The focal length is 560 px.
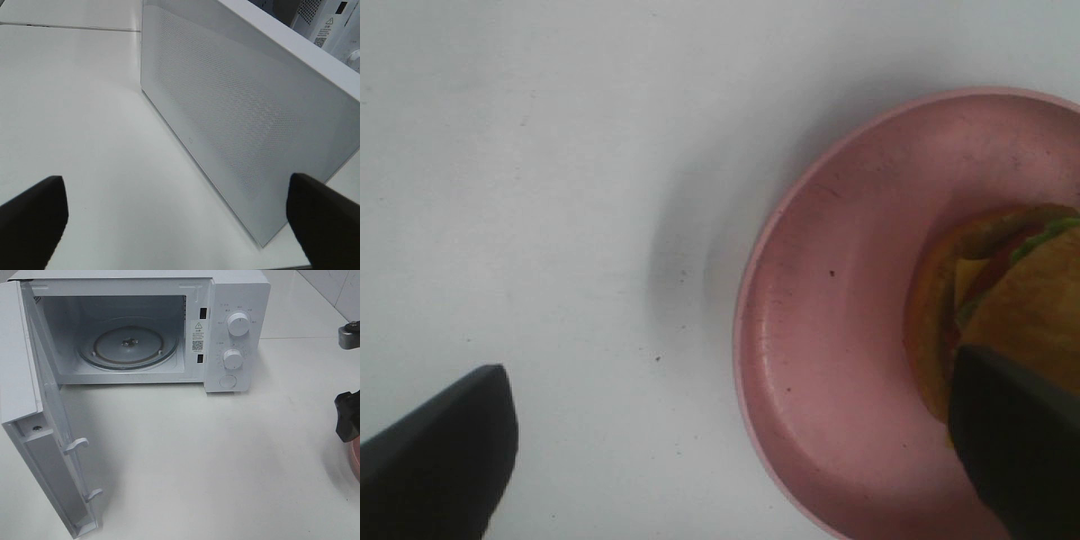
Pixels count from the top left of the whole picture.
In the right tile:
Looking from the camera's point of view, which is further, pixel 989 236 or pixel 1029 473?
pixel 989 236

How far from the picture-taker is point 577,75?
229 mm

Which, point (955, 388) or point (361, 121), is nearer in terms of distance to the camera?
point (955, 388)

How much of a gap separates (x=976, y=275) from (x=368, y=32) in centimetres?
24.7

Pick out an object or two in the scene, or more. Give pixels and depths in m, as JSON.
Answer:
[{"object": "burger", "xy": [1023, 304], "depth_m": 0.188}, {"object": "round pink plate", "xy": [833, 372], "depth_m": 0.259}]

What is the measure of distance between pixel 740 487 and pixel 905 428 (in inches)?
3.26

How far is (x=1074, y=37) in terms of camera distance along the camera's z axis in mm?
258

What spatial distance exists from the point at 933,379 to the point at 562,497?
6.75 inches

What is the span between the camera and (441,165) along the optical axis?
227 millimetres

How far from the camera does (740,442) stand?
0.27 metres

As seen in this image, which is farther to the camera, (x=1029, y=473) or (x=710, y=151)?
(x=710, y=151)

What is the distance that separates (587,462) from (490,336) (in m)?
0.07

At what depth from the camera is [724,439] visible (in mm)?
264

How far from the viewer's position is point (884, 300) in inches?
10.07

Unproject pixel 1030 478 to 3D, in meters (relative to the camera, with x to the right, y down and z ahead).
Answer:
(0.050, 0.037, 0.092)

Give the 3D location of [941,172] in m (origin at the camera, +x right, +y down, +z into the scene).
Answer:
(0.096, -0.034, 0.246)

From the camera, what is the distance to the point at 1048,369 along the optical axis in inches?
6.97

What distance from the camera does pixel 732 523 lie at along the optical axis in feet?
0.89
